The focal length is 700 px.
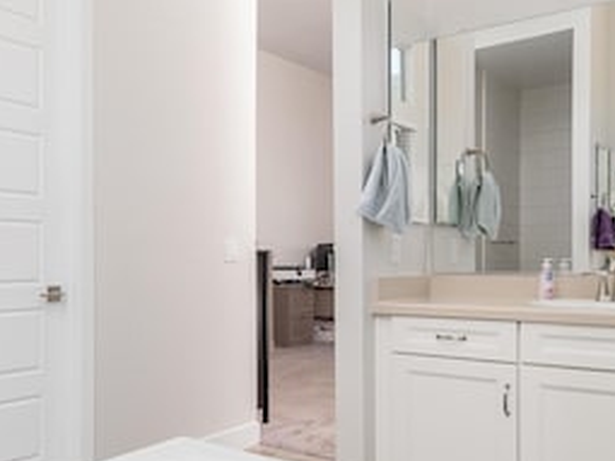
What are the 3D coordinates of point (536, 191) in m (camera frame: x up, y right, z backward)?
(0.13, 0.81, -2.87)

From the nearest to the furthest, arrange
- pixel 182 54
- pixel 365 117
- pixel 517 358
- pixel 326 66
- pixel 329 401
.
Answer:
1. pixel 517 358
2. pixel 365 117
3. pixel 182 54
4. pixel 329 401
5. pixel 326 66

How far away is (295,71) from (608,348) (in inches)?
263

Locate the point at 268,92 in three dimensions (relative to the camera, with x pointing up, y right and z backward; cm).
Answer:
(150, -48, -789)

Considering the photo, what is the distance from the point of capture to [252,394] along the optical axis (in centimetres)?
373

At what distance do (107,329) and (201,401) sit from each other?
767mm

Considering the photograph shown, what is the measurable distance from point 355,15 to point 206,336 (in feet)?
5.31

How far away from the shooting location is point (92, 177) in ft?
8.90

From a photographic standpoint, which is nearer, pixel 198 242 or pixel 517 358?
pixel 517 358

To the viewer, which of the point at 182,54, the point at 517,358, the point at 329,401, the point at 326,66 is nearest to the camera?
the point at 517,358

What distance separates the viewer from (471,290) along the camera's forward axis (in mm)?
2982

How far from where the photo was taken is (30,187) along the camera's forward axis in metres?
2.52

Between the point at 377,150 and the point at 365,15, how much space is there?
481mm

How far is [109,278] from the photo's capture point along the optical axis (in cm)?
280

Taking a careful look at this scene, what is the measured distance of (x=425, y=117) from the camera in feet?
9.95

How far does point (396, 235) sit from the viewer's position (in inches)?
112

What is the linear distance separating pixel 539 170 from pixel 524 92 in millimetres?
300

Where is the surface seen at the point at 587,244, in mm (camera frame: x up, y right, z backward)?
(-63, 943, -2759)

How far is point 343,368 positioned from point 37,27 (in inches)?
68.0

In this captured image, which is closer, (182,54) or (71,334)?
(71,334)

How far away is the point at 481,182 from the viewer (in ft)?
9.77

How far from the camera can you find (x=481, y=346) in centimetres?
234

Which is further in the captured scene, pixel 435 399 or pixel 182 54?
pixel 182 54
